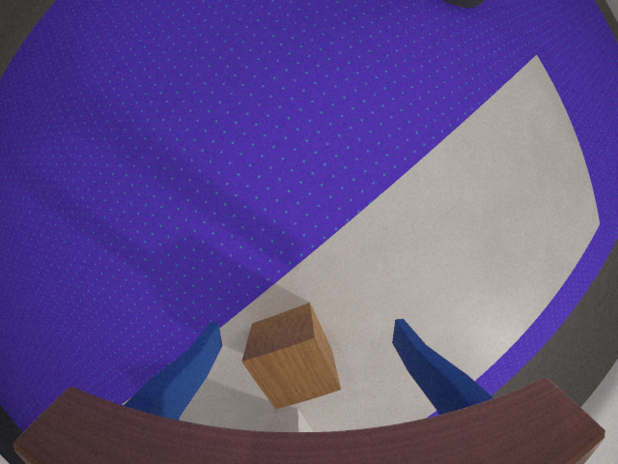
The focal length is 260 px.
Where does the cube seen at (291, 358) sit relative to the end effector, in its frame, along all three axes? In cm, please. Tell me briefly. The fingertips need to go 0.9 cm to the left, 0.8 cm down and 1.0 cm back.
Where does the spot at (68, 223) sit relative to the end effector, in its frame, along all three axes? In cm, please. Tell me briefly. The fingertips need to go 20.2 cm to the left, 6.5 cm up and 2.6 cm forward.
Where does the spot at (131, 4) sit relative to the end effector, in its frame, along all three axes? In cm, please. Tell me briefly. The fingertips need to go 14.8 cm to the left, 25.2 cm up and 2.4 cm forward.
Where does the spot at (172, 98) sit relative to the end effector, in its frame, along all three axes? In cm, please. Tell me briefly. The fingertips need to go 9.2 cm to the left, 15.0 cm up and 2.9 cm forward.
